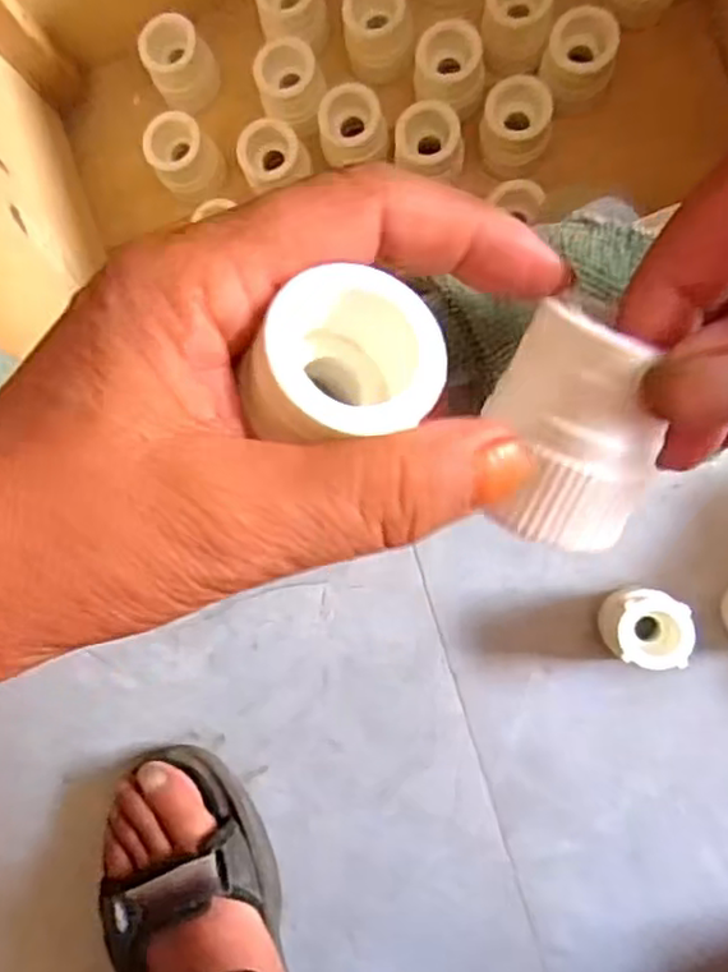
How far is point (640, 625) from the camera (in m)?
0.41
